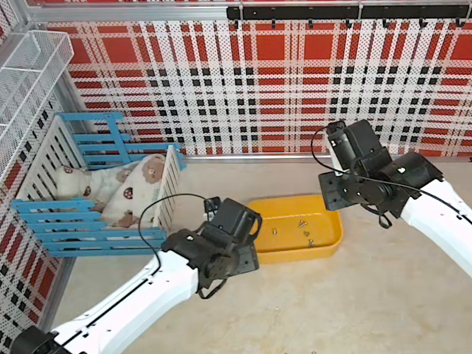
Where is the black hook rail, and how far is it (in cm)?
(460, 12), 90.5 cm
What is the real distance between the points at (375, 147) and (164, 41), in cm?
63.7
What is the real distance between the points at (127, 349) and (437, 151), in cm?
105.9
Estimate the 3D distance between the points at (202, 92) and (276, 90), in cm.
19.7
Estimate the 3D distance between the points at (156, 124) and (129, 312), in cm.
82.2
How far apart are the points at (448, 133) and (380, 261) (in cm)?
47.4
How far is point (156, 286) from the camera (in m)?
0.52
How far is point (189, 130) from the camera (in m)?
1.23
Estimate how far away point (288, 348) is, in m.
0.88
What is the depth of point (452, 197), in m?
0.54
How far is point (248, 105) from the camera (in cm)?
116.5
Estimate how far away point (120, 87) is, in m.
1.10
